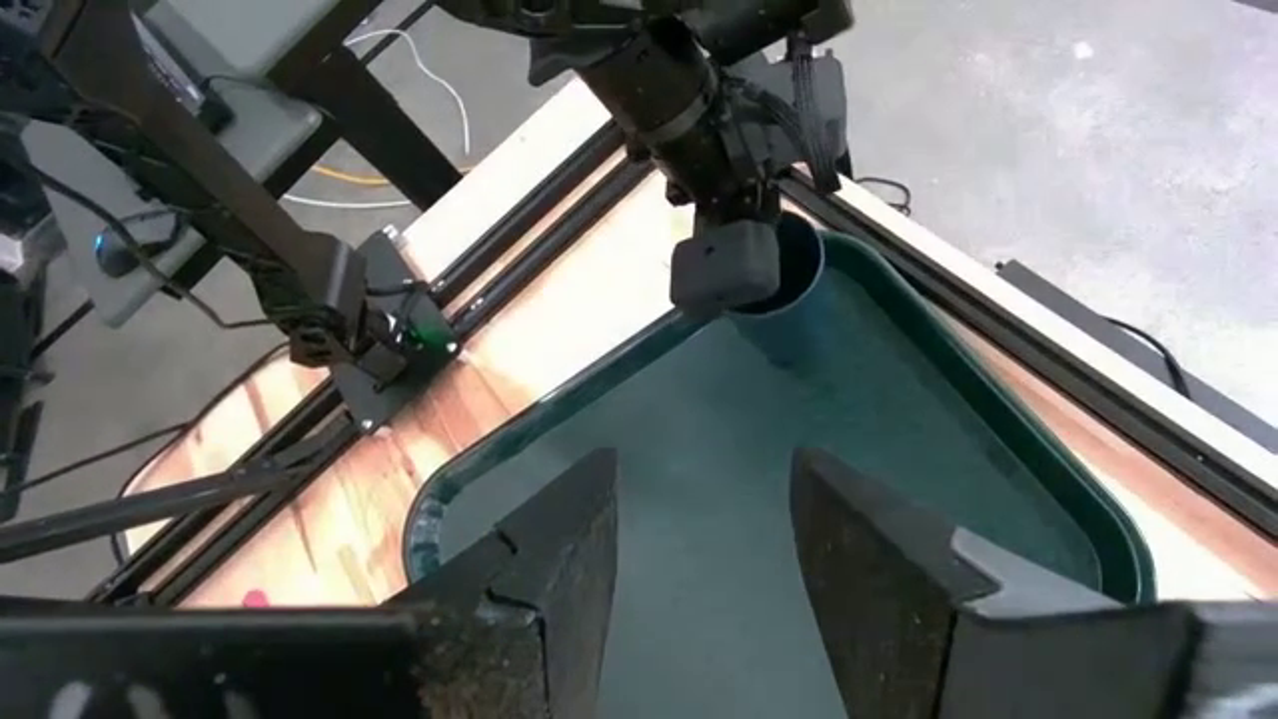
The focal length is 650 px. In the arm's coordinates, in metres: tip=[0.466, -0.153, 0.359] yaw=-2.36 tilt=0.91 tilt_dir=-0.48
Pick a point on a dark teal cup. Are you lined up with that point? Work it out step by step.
Dark teal cup: at (793, 328)
Where the gripper would land if lowered straight down: (873, 645)
Gap right in the picture ≈ -0.024 m
Gap up in the picture ≈ 0.236 m
Picture right, in the arm's axes = (cos(yaw), sin(yaw)) = (cos(-2.36), sin(-2.36)) = (-0.710, -0.704)
Picture up, in the arm's axes = (-sin(yaw), cos(yaw)) = (0.704, -0.710)
Move = gap right · picture right + gap up · picture up = -0.024 · (-0.710, -0.704) + 0.236 · (0.704, -0.710) = (0.183, -0.151) m
Goal = tip + move = (0.466, -0.153) + (0.183, -0.151) = (0.649, -0.304) m
Distance to move = √(0.183² + (-0.151)²) = 0.237 m
Lined up (within 0.02 m)? 0.237 ≥ 0.02, so no
